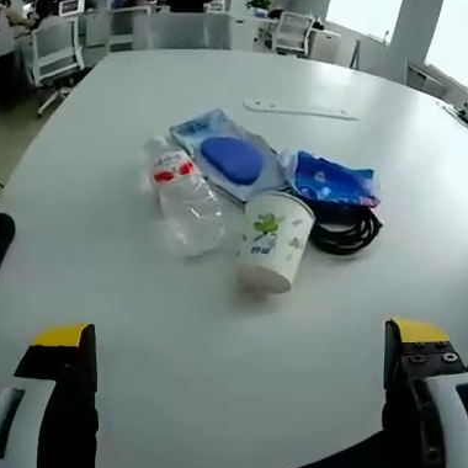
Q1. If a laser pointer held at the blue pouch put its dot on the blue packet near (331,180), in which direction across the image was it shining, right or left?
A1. right

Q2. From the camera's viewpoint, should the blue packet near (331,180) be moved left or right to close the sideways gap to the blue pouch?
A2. left

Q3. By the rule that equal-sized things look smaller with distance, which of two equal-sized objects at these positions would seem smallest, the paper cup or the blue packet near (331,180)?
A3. the blue packet

